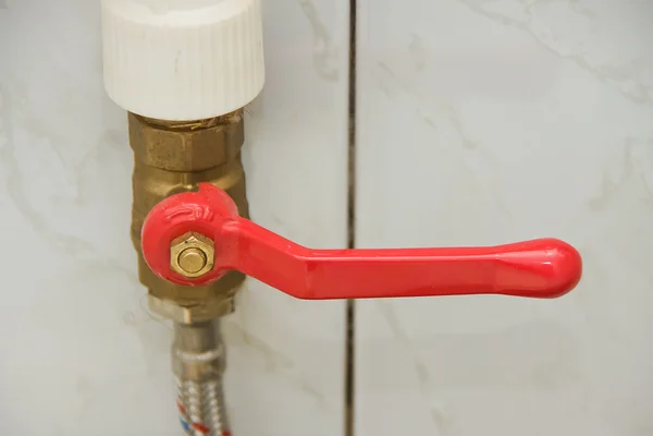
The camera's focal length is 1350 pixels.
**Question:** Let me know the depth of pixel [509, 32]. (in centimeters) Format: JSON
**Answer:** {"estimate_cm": 32.2}

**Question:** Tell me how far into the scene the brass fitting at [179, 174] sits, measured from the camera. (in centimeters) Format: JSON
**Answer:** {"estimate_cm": 30.3}

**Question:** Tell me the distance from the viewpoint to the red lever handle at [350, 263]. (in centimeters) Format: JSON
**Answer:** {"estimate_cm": 29.5}

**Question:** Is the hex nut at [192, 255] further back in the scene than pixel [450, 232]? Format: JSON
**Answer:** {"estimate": false}

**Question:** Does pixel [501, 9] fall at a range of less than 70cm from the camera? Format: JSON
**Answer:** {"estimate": true}

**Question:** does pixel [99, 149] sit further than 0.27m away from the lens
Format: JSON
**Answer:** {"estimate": true}

